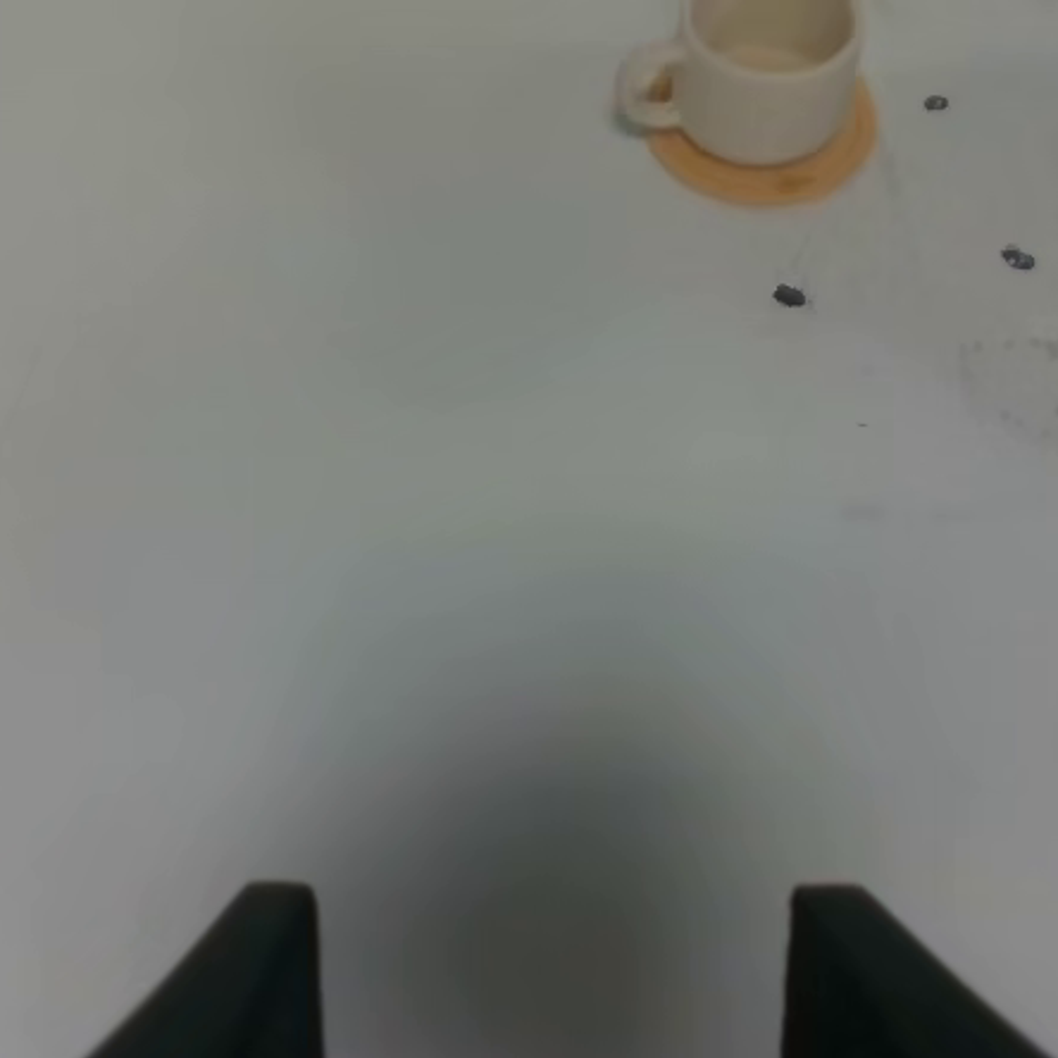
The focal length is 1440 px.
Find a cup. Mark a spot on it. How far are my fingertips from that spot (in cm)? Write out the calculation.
Where the fingertips would meet: pixel (565, 933), depth ≈ 12.4 cm
Cup: pixel (758, 70), depth ≈ 46.6 cm
Forward = object depth − fingertip depth = 46.6 − 12.4 = 34.2 cm
Right of the fingertips ≈ 7.1 cm
Down from the fingertips ≈ -19.4 cm
Distance = √(forward² + right² + down²) = √(34.2² + 7.1² + (-19.4)²) = 40.0 cm
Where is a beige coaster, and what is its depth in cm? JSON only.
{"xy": [806, 179], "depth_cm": 45.8}
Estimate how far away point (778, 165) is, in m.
0.46
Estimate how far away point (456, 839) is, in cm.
35.1
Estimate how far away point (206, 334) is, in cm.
43.0
